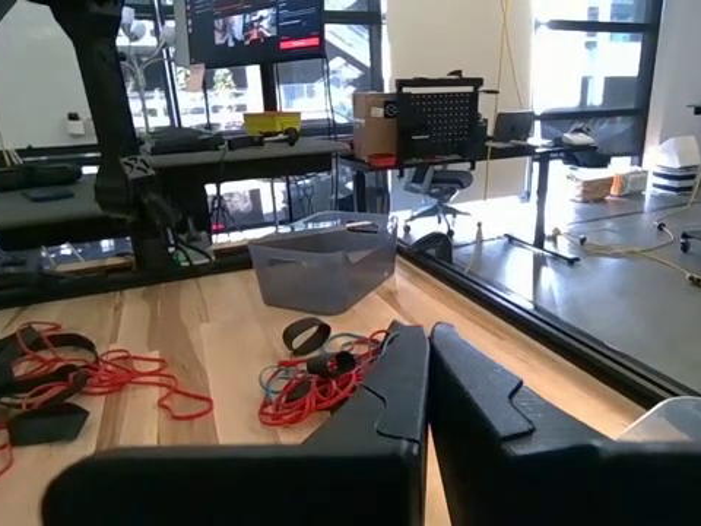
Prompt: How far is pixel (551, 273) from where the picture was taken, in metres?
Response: It's roughly 2.970 m from the lens.

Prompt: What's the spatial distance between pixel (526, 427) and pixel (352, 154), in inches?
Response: roughly 103.4 in

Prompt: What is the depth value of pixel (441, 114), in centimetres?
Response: About 242.4 cm from the camera.

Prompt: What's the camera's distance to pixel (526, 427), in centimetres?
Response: It's about 5.9 cm away.

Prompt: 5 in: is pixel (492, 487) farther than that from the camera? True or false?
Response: false

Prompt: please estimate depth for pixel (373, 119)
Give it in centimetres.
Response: The camera is 245.5 cm from pixel (373, 119).

